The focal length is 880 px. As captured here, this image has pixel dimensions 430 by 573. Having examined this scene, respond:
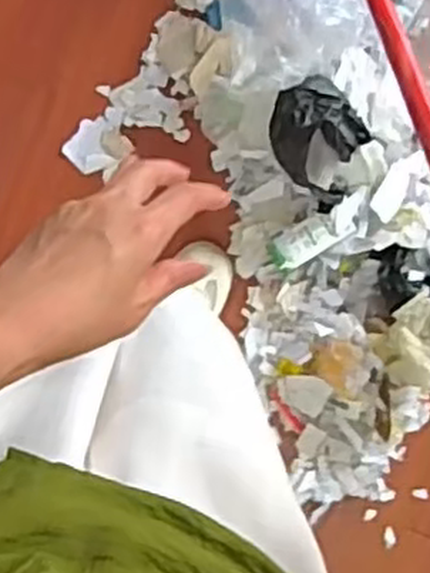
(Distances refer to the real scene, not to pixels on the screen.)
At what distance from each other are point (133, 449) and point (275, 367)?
0.716m

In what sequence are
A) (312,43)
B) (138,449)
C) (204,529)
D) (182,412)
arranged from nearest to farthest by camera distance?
(204,529)
(138,449)
(182,412)
(312,43)

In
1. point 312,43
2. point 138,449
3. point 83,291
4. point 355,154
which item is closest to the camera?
point 83,291

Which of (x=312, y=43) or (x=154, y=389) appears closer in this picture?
(x=154, y=389)

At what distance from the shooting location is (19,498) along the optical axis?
48.6cm

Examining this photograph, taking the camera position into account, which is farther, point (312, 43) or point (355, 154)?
point (355, 154)

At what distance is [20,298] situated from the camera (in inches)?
16.55

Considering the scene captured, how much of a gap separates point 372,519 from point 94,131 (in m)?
0.723

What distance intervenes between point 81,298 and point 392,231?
0.873 metres

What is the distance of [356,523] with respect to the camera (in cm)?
139.7

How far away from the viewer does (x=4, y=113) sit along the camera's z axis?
1241 millimetres

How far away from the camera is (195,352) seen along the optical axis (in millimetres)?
898

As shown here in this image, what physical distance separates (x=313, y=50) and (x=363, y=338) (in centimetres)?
41.6

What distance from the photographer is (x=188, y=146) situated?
4.167ft

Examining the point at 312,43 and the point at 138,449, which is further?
the point at 312,43

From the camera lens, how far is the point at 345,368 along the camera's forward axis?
1.285 metres

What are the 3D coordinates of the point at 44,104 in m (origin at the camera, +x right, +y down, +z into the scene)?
(-0.243, -0.259, 1.247)

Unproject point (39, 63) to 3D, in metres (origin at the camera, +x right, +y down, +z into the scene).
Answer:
(-0.250, -0.316, 1.234)

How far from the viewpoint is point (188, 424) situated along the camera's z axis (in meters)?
0.684

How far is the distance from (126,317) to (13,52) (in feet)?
2.895

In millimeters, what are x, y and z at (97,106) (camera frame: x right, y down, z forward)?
(-170, -259, 1254)

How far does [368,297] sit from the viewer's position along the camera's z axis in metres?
1.272

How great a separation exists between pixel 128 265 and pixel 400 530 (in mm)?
1090
